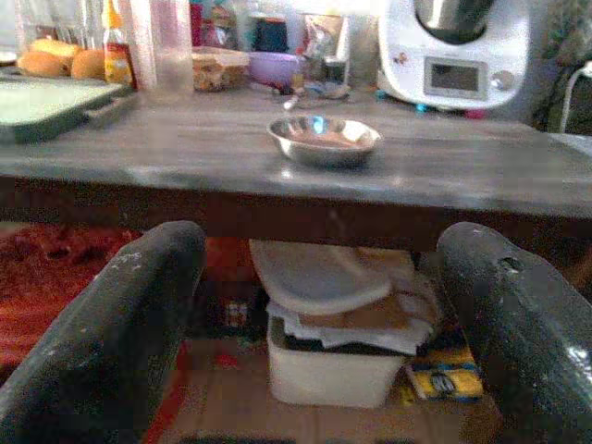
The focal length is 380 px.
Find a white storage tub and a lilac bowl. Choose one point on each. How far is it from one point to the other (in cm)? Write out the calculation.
White storage tub: pixel (313, 378), depth ≈ 84.1 cm
Lilac bowl: pixel (272, 68), depth ≈ 77.0 cm
Gap across the image ≈ 66.9 cm
Depth gap = 84.1 - 77.0 = 7.1 cm
Distance = √(gap across the image² + depth gap²) = √(66.9² + 7.1²) = 67.3 cm
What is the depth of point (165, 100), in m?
0.62
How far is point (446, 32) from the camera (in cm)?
72.9
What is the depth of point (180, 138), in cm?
46.1
